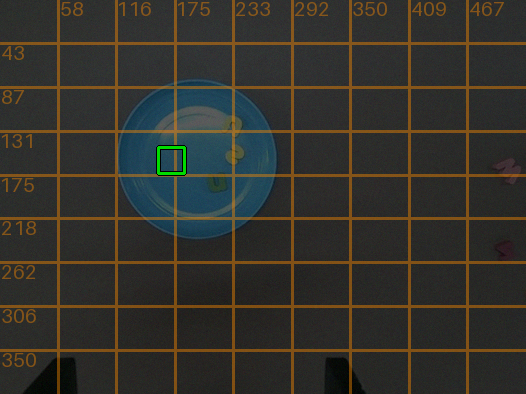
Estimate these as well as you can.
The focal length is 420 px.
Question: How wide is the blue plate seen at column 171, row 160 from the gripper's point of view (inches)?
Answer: 8 inches

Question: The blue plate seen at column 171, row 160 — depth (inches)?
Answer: 21 inches

